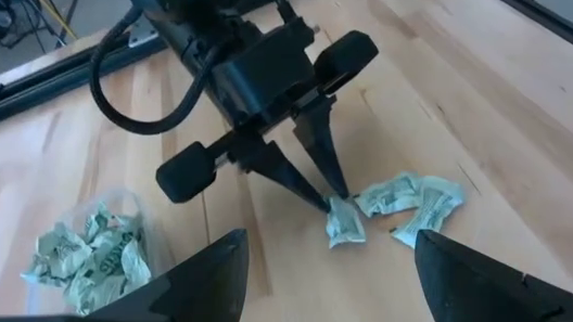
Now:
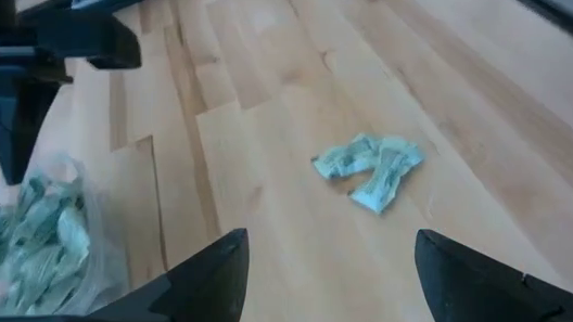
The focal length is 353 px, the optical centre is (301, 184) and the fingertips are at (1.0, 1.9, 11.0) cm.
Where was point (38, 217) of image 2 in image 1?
[104, 249]
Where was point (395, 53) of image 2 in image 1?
[435, 91]
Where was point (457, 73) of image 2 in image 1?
[499, 112]
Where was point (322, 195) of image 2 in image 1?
[365, 233]
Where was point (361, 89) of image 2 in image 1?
[402, 127]
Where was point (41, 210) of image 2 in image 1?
[106, 243]
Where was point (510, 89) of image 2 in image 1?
[555, 129]
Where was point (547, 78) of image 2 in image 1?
out of view
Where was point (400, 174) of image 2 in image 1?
[443, 215]
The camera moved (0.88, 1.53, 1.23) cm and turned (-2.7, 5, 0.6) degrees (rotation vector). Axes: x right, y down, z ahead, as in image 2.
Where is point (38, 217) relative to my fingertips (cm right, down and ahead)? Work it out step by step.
Match in image 1: (104, 249)
Lens distortion: small
Corrected for the turn = (104, 249) rotated by (2.7, -5, -0.6) degrees = (64, 237)
Disparity in x = 64 - 38 = 26 px
Pixels from centre = 64 - 301 = -237 px
Depth = (focal length * move right - pixels from centre * move ahead) / disparity = (353 * 0.88 - (-237) * 1.23) / 26 = (310.64 - (-291.51)) / 26 = 602.15 / 26 = 23.2 cm
Right of the camera: about -17.5 cm
Down from the camera: about 2.2 cm
From the fingertips = (right, down, depth) - fingertips = (-17.5, 2.2, 23.2) - (1.0, 1.9, 11.0) = (-18.5, 0.3, 12.2) cm
If I closed now, would that point be between the fingertips? no
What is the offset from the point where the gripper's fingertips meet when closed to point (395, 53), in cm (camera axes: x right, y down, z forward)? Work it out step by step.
Match in image 1: (435, 91)
Lens distortion: small
Corrected for the turn = (435, 91) rotated by (2.7, -5, -0.6) degrees = (401, 75)
Disparity in y = 75 - 53 = 22 px
Pixels from centre = 75 - 184 = -109 px
Depth = (focal length * move down - pixels from centre * move ahead) / disparity = (353 * 1.53 - (-109) * 1.23) / 22 = (540.09 - (-134.07)) / 22 = 674.16 / 22 = 30.6 cm
Right of the camera: about 8.2 cm
Down from the camera: about -11.5 cm
From the fingertips = (right, down, depth) - fingertips = (8.2, -11.5, 30.6) - (1.0, 1.9, 11.0) = (7.2, -13.4, 19.6) cm
If I closed now, would that point be between the fingertips? no
